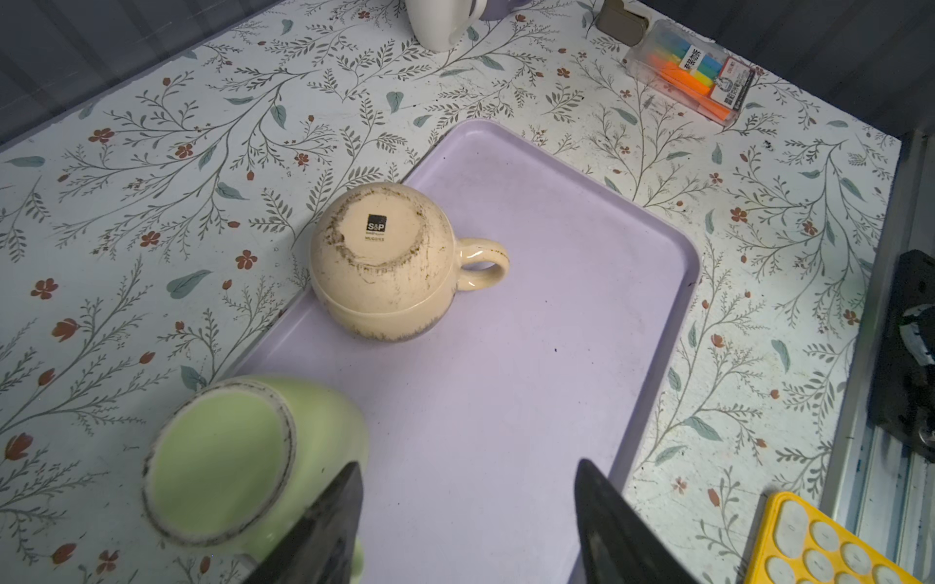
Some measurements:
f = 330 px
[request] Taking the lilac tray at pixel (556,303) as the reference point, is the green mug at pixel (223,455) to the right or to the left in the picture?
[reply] left
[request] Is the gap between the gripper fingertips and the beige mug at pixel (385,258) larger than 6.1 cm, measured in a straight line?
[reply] yes
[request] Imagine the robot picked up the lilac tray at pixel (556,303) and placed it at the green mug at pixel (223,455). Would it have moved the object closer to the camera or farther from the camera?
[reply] closer
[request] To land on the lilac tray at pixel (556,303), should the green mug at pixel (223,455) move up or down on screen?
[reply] up
